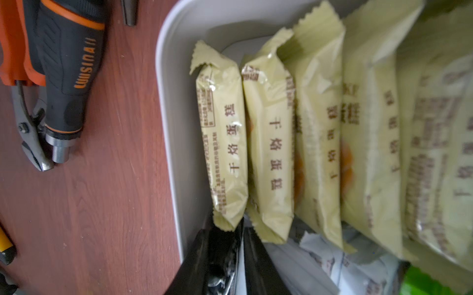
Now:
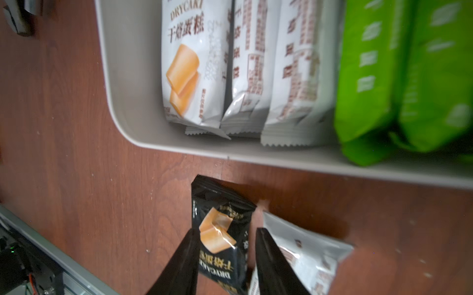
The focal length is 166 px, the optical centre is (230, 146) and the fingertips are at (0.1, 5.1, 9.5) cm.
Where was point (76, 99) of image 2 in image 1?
[110, 229]
